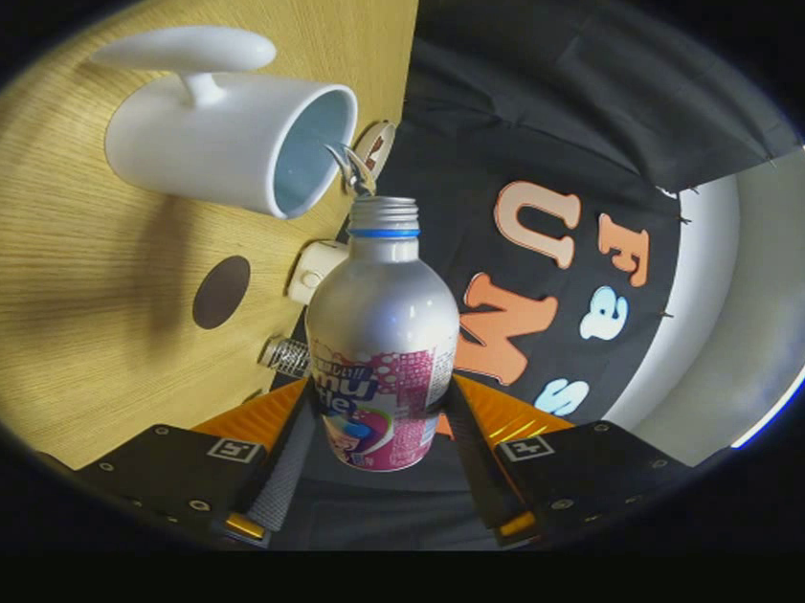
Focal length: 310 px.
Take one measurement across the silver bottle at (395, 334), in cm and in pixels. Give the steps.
Actual size ≈ 6.0 cm
Edge pixels: (306, 334), (458, 334)
Size in the image = 458 - 306 = 152 px
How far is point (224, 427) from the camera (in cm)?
8.6
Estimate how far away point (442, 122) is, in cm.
71.6
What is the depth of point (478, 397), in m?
0.12
